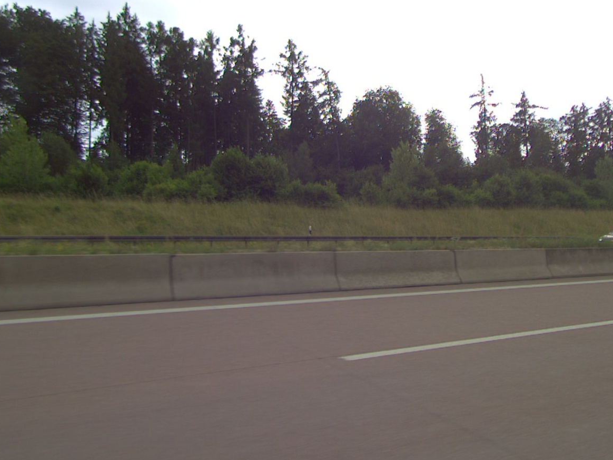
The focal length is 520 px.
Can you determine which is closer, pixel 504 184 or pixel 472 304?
pixel 472 304

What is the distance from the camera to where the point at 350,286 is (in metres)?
10.9

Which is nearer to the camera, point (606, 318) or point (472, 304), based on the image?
point (606, 318)

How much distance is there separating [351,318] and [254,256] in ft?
11.1

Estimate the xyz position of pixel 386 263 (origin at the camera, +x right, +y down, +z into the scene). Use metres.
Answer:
(1.83, 0.73, 11.82)

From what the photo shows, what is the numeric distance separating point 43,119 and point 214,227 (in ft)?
177

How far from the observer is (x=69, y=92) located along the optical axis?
3030 inches

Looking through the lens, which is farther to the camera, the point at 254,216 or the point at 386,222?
the point at 386,222

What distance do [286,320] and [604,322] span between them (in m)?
4.68

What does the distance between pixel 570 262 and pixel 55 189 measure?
109ft

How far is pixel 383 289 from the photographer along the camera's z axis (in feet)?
35.0

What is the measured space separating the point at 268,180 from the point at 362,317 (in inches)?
1372

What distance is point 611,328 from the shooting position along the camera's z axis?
7.11 m

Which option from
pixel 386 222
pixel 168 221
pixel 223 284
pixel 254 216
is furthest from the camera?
pixel 386 222

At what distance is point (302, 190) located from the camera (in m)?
42.8

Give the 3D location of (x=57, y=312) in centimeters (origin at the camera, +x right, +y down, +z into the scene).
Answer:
(-365, 115, 777)

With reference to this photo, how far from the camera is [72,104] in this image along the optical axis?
3044 inches

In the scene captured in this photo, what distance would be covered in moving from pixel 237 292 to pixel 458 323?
4.32 meters

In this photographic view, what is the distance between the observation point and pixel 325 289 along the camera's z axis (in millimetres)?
10540

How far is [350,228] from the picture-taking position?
37.2 meters

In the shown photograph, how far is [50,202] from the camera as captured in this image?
31713 mm

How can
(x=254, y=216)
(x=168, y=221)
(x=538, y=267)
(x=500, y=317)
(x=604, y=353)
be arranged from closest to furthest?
1. (x=604, y=353)
2. (x=500, y=317)
3. (x=538, y=267)
4. (x=168, y=221)
5. (x=254, y=216)

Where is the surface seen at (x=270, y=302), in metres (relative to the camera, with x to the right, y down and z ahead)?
(-0.58, 1.15, 8.63)
